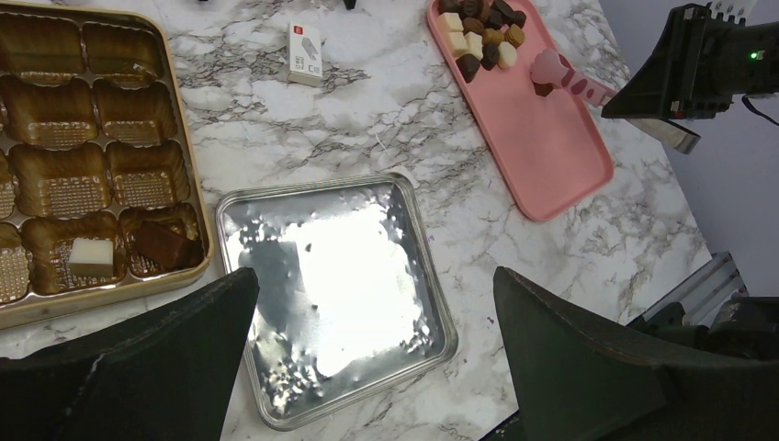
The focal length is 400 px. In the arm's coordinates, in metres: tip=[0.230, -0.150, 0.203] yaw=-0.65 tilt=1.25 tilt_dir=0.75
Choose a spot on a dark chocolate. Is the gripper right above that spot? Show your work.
Dark chocolate: at (468, 63)
Where the gripper would land: (267, 322)
Offset right in the image ≈ 0.199 m
Offset up in the image ≈ 0.311 m
Image right, in the arm's axes = (cos(yaw), sin(yaw)) = (cos(-0.65), sin(-0.65)) = (0.796, -0.605)
Image up, in the arm's axes = (-sin(yaw), cos(yaw)) = (0.605, 0.796)
Move = offset right × image right + offset up × image up = 0.199 × (0.796, -0.605) + 0.311 × (0.605, 0.796) = (0.347, 0.127) m
New position = tip + move = (0.230, -0.150) + (0.347, 0.127) = (0.577, -0.023) m
Length of the move = √(0.347² + 0.127²) = 0.370 m
Lined up (within 0.02 m)? 0.370 ≥ 0.02, so no
